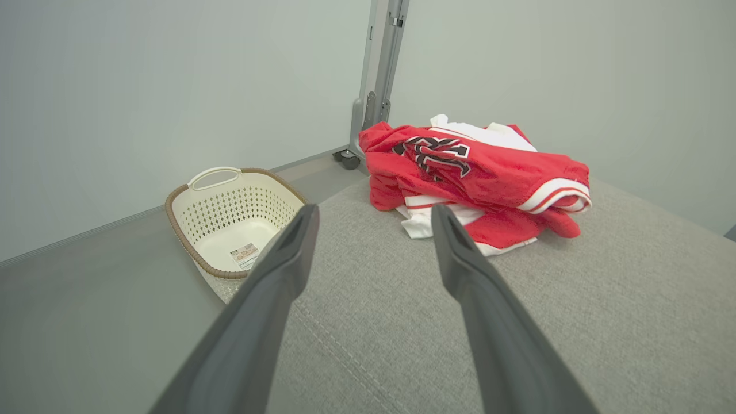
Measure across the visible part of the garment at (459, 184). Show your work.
Actual size ≈ 21.7 cm
Edges: (370, 171), (590, 203)
Apparent size = √((590 - 370)² + (203 - 171)²) = 222 px
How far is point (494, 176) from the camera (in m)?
0.235
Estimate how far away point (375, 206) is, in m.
0.304
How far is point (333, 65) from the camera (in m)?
0.802
